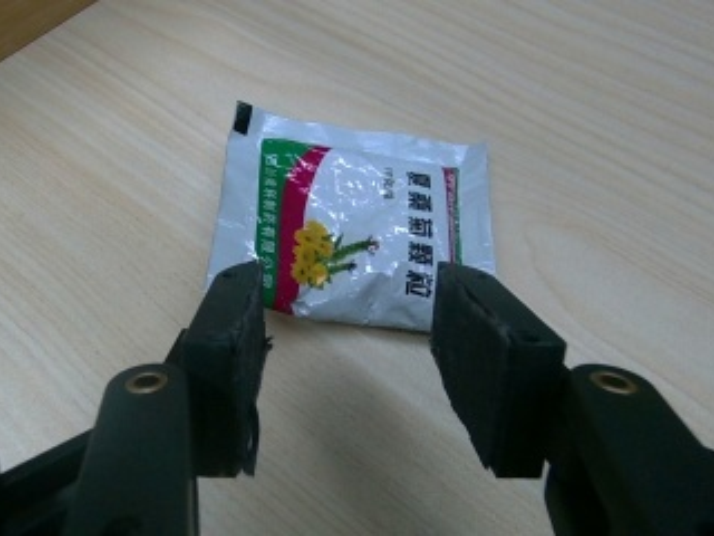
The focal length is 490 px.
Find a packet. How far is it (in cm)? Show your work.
Location: (351, 206)
Opposite edges: (222, 201), (492, 249)
Size in the image = √((492 − 222)² + (249 − 201)²) = 274 px
Actual size ≈ 8.1 cm
Distance from the camera = focal length × actual size / size in the image = 490 × 8.1 / 274 = 14.5 cm
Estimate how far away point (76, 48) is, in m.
0.186
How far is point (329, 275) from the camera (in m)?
0.129
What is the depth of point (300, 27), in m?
0.193
